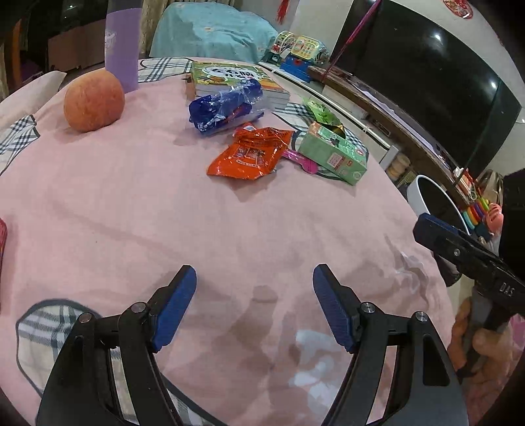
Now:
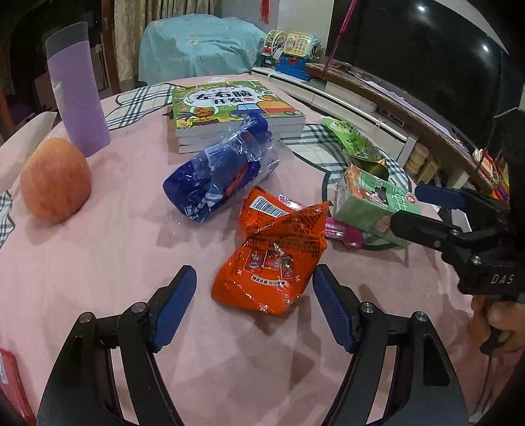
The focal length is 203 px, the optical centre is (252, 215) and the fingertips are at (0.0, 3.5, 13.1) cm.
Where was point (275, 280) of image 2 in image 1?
[251, 164]
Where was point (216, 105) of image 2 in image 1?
[226, 76]
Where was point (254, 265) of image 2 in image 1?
[240, 155]
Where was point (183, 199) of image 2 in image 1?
[199, 116]
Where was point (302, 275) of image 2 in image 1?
[269, 162]
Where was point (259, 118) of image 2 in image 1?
[256, 82]
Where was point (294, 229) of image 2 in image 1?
[269, 135]
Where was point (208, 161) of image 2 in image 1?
[221, 97]
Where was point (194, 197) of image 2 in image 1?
[206, 119]
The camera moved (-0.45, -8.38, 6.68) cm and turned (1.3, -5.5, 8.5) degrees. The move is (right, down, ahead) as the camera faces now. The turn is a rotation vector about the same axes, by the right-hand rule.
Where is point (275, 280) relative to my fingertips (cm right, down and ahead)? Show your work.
In image 1: (251, 164)
Lens distortion: small
With the camera's turn undone = (251, 164) rotated by (-1.3, 5.5, -8.5) degrees = (263, 168)
Shift in y = 168 - 280 = -112 px
Pixels from centre = 168 - 215 = -47 px
Depth = (focal length * move down - pixels from centre * move ahead) / shift = (203 * (-8.38) - (-47) * 6.68) / (-112) = (-1701.14 - (-313.96)) / (-112) = -1387.18 / (-112) = 12.4 cm
Right of the camera: about 1.4 cm
Down from the camera: about 4.2 cm
From the fingertips = (right, down, depth) - fingertips = (1.4, 4.2, 12.4) - (0.0, 3.5, 13.1) = (1.4, 0.7, -0.7) cm
Between the fingers? yes
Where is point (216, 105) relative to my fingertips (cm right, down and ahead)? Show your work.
In image 1: (226, 76)
Lens distortion: too large to triangulate
Estimated depth: about 23.5 cm
Right of the camera: about -4.8 cm
Down from the camera: about -14.5 cm
From the fingertips = (right, down, depth) - fingertips = (-4.8, -14.5, 23.5) - (0.0, 3.5, 13.1) = (-4.8, -18.0, 10.4) cm
Between the fingers? no
